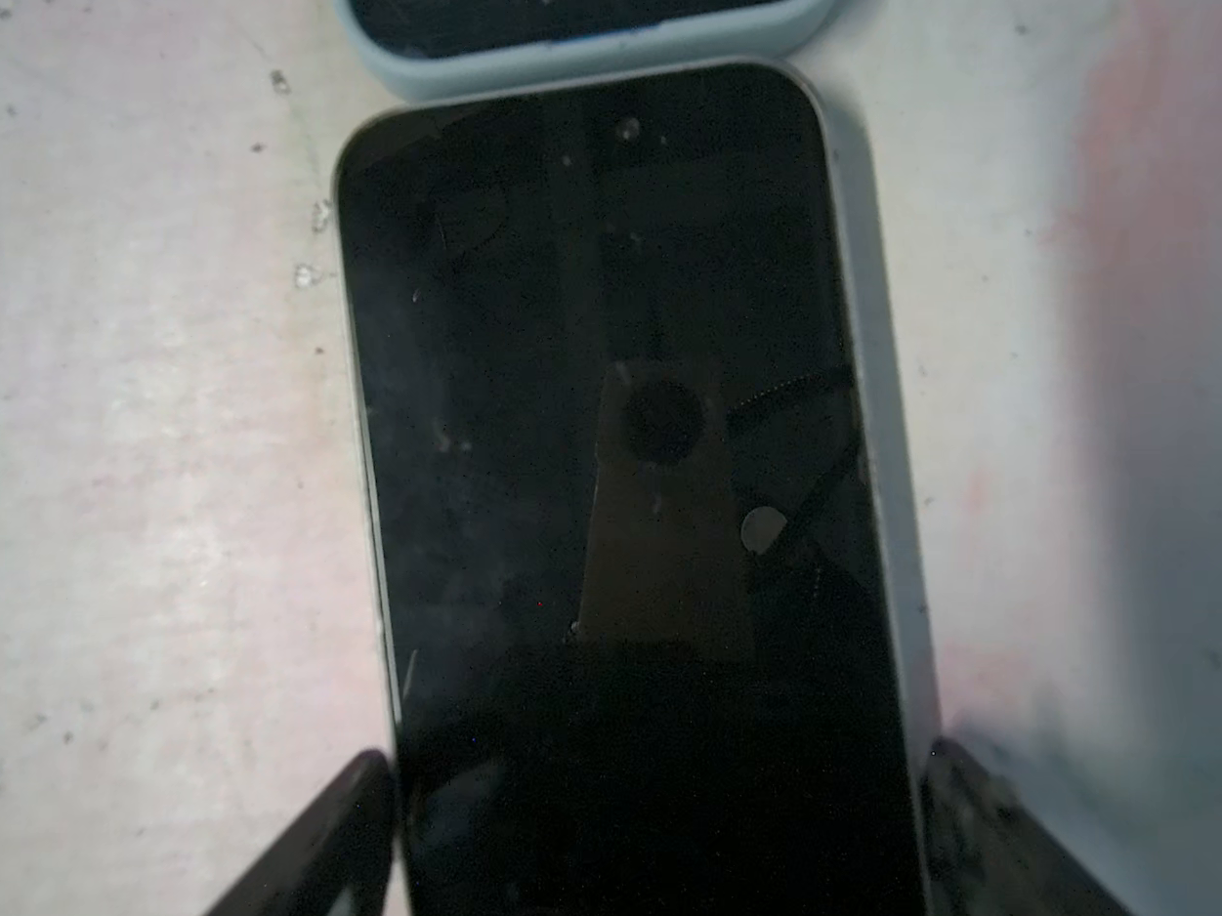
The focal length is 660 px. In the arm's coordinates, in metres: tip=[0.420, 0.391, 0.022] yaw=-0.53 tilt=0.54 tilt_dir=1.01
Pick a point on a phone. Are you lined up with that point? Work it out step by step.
Phone: pixel (659, 796)
Where the gripper would land: (638, 780)
Error right in the picture ≈ 0.004 m
Error up in the picture ≈ 0.000 m
Picture right, in the arm's axes = (cos(yaw), sin(yaw)) = (cos(-0.53), sin(-0.53)) = (0.863, -0.506)
Picture up, in the arm's axes = (-sin(yaw), cos(yaw)) = (0.506, 0.863)
Move = error right * picture right + error up * picture up = 0.004 * (0.863, -0.506) + 0.000 * (0.506, 0.863) = (0.003, -0.002) m
Target = tip + move = (0.420, 0.391) + (0.003, -0.002) = (0.423, 0.389) m
Distance to move = sqrt(0.003^2 + (-0.002)^2) = 0.004 m
Lined up (within 0.02 m)? 0.004 < 0.02, so yes
